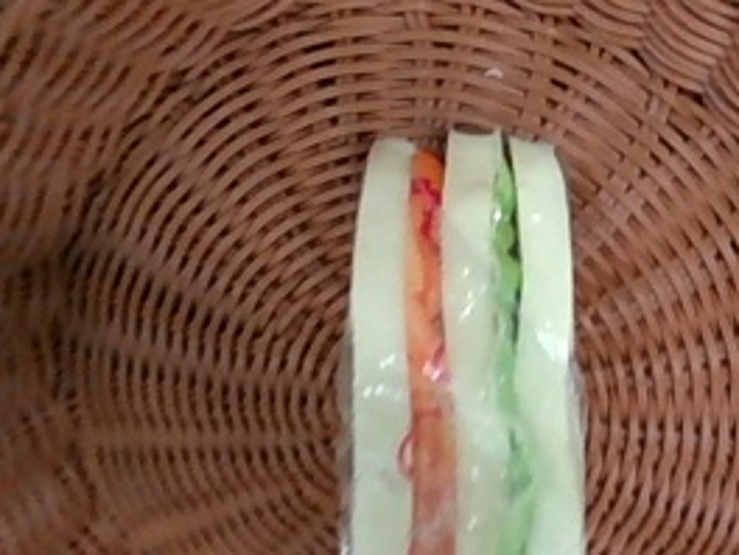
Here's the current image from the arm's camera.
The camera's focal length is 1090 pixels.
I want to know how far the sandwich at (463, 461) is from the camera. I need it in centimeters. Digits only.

22.3

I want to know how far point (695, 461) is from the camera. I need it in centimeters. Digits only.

28.7

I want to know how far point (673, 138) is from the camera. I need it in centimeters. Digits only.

27.5

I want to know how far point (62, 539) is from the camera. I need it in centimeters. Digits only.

32.9

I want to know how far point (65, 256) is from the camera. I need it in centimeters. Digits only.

32.2

